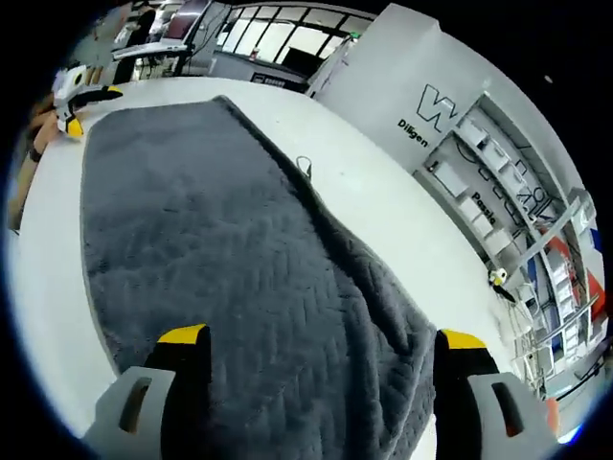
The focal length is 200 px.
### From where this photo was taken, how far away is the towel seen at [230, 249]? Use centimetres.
17.8

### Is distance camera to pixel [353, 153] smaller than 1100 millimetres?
Yep

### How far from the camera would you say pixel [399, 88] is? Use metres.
1.866

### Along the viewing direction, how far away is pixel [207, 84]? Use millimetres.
452

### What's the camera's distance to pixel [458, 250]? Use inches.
22.6

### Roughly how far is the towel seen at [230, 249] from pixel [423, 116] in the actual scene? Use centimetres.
267.8

